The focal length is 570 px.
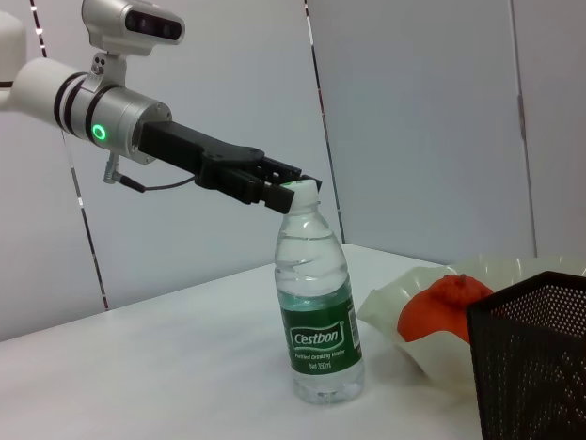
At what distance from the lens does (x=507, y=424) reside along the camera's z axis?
1.021 ft

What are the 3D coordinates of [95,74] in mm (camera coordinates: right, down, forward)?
(-164, -121, 481)

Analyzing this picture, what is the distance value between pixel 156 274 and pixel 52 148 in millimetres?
231

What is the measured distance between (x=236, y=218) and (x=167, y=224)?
10.8 cm

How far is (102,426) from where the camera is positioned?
48.3cm

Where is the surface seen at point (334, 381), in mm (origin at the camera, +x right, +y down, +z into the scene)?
(32, 126, 444)

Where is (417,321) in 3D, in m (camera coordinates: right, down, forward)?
(0.100, 0.082, 0.459)

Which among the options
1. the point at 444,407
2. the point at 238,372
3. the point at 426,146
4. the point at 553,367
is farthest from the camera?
the point at 426,146

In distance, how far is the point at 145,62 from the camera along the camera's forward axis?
32.14 inches

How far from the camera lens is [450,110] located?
0.69 m

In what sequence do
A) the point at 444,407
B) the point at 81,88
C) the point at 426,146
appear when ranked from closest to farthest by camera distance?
the point at 444,407 → the point at 81,88 → the point at 426,146

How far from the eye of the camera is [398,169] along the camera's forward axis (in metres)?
0.80

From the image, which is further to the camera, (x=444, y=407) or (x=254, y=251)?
(x=254, y=251)

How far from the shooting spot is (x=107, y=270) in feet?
2.75

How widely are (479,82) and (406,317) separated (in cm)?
30.8

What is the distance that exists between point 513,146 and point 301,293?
32.4 cm

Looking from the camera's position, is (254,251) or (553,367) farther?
(254,251)

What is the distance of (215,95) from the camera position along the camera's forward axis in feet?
2.83

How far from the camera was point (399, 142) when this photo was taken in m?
0.78

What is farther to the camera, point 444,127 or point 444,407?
point 444,127

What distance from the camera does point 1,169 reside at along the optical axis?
0.76m

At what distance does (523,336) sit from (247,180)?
0.23 meters

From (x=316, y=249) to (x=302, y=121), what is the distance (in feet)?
1.73
